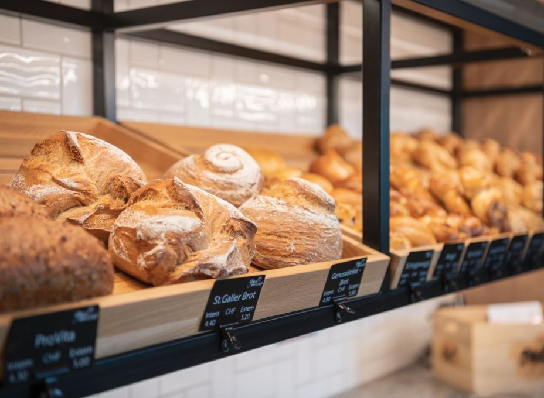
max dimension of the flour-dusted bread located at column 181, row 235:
0.17m.
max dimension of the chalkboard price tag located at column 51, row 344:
0.11m.
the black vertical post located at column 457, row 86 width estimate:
0.04m.
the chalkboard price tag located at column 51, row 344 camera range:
0.92m.
